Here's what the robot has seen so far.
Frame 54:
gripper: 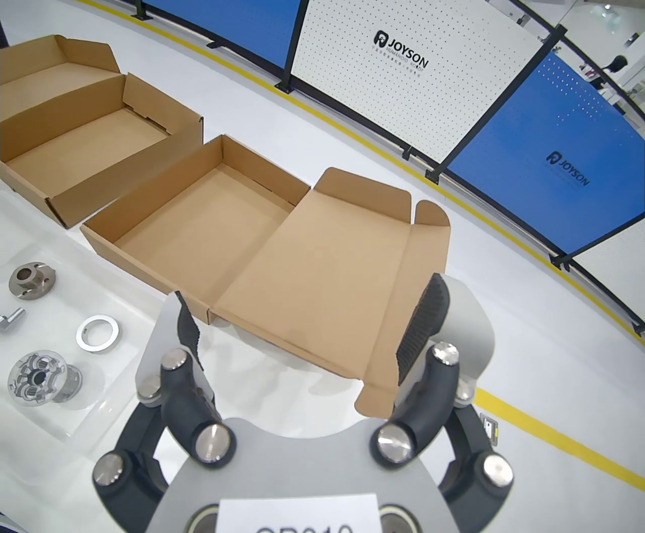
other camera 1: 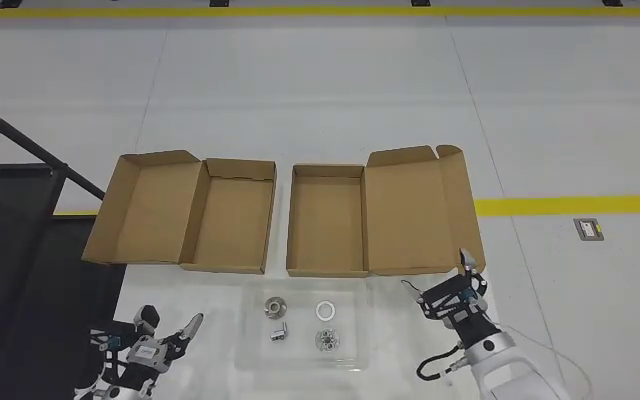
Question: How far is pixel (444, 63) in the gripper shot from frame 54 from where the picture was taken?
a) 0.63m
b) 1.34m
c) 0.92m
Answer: b

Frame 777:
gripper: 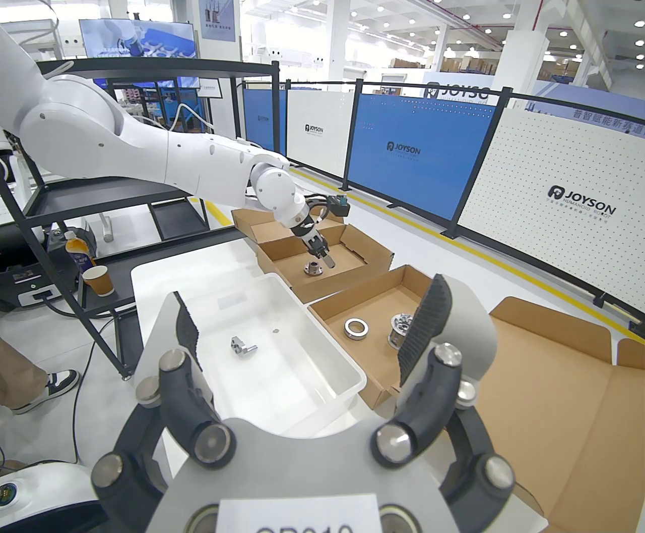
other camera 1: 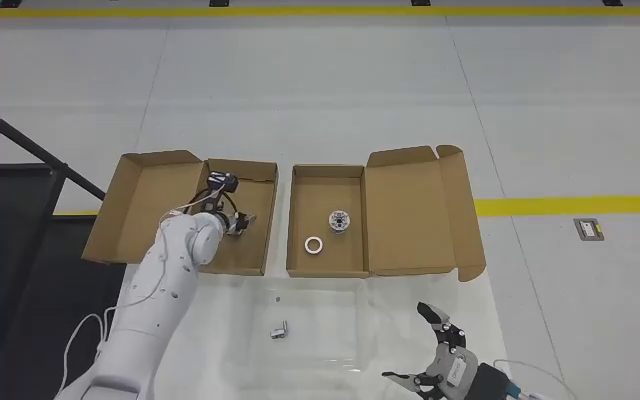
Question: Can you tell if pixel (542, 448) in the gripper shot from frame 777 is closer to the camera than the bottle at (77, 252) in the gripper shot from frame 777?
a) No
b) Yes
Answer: b

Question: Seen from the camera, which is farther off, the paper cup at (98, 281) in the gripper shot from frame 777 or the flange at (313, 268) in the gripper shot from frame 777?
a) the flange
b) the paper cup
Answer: b

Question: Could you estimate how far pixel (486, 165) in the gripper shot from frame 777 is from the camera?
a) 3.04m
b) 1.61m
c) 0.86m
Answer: b

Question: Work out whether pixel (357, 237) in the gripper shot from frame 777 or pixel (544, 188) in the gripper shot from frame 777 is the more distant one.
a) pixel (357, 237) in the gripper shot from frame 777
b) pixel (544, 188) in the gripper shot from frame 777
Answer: b

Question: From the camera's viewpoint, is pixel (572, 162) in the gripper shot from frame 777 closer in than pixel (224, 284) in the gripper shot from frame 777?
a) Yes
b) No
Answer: b

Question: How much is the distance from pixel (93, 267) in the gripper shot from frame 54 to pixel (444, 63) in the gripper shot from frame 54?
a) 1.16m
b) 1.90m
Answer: b

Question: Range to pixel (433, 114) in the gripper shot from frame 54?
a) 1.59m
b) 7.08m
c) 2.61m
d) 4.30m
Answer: a

